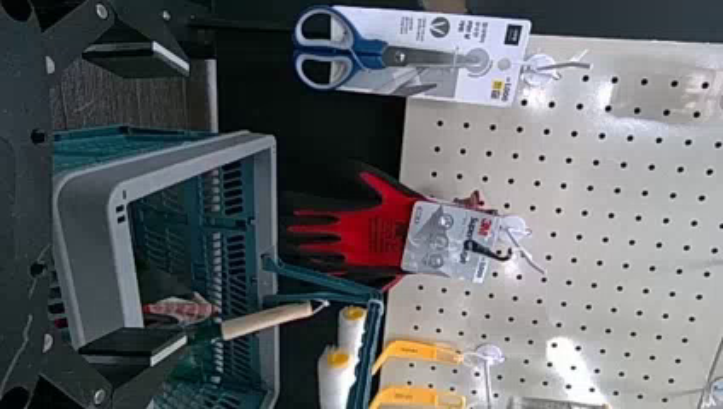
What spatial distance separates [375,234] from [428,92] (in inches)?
5.83

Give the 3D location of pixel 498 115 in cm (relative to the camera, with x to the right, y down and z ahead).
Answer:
(15.1, -9.8, 40.7)

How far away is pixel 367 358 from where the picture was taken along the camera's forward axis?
321mm

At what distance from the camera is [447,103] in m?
0.411

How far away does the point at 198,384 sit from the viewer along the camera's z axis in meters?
0.423

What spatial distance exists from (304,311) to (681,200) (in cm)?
42.9

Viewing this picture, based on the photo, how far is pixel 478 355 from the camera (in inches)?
18.71

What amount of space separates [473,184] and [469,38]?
0.166 m

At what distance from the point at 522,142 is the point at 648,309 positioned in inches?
10.10

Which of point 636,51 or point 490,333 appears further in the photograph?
point 490,333

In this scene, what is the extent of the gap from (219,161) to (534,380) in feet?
1.563

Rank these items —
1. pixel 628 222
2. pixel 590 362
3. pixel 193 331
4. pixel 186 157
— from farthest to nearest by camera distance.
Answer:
pixel 590 362 → pixel 628 222 → pixel 193 331 → pixel 186 157

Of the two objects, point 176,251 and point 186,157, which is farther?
point 176,251

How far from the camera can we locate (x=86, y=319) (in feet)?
0.570

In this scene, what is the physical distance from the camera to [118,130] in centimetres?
33.7

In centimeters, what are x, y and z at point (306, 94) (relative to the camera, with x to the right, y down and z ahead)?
(-6.9, -13.4, 45.3)

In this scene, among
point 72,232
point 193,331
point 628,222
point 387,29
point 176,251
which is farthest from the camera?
point 628,222

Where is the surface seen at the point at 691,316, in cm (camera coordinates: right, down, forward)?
(39.0, 13.4, 43.2)

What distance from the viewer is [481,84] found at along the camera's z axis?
0.336m

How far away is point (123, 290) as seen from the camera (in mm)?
167

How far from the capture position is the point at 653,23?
0.399m

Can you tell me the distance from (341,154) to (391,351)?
0.874ft
